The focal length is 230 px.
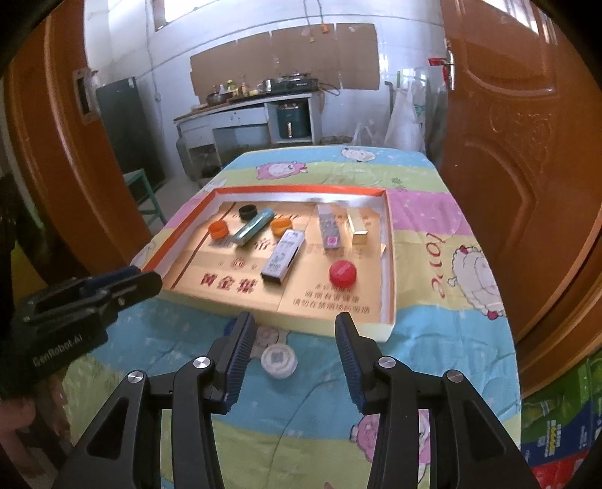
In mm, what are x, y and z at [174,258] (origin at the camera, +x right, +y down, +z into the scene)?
(-182, 0, 311)

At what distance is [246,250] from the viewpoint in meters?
0.302

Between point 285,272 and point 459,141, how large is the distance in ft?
2.936

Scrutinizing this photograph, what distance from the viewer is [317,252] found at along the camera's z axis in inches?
11.11

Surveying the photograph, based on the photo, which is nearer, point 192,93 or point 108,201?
point 108,201

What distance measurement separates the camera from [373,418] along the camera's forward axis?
145 mm

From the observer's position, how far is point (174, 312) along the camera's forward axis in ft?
0.804

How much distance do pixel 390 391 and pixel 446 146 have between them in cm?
110.4

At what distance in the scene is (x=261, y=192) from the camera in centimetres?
38.1

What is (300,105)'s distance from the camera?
145.7cm

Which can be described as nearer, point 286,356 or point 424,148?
point 286,356

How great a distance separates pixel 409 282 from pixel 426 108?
1499 millimetres

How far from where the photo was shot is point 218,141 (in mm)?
1722

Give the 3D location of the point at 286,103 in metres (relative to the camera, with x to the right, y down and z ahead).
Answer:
(-0.078, -1.164, 1.475)

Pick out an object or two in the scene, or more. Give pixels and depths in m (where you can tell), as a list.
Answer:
- shallow cardboard tray (389,264)
- red cap (342,272): 0.241 m
- white box (282,257): 0.268 m
- white cap (279,361): 0.182 m

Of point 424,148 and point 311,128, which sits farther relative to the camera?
point 311,128

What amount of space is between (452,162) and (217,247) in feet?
3.177

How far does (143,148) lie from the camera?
204.5 cm
